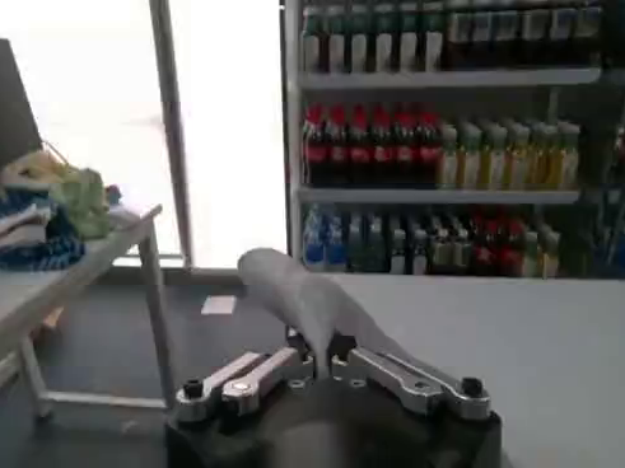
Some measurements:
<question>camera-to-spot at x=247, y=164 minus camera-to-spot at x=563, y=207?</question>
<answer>63 centimeters.</answer>
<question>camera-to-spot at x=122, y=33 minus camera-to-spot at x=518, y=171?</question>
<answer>56 centimeters.</answer>
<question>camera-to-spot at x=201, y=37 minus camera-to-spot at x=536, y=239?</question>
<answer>50 centimeters.</answer>
